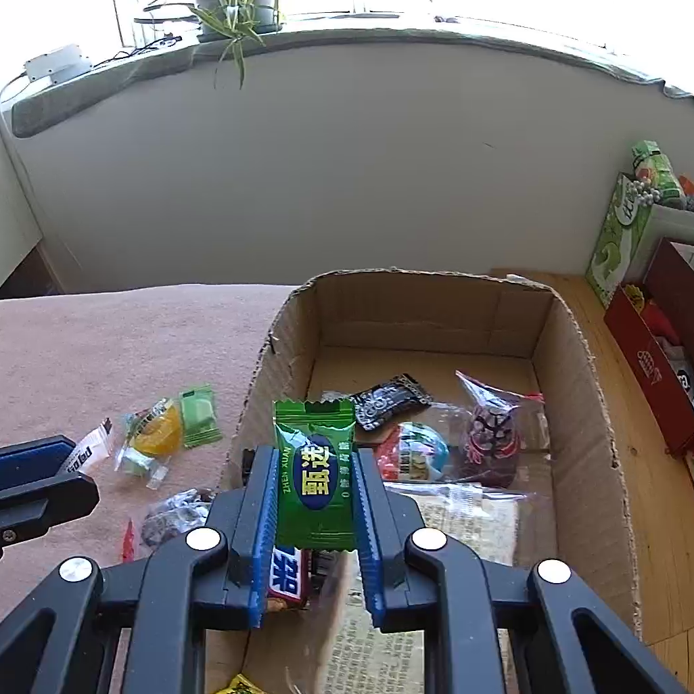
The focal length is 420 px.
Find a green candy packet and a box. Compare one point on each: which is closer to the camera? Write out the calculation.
Green candy packet: pixel (312, 432), depth ≈ 12.5 cm
Box: pixel (346, 331), depth ≈ 28.8 cm
Compare the depths: 12.5 < 28.8
Closer to the camera: green candy packet
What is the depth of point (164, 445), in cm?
24.5
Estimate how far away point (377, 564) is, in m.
0.074
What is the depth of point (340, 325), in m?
0.287
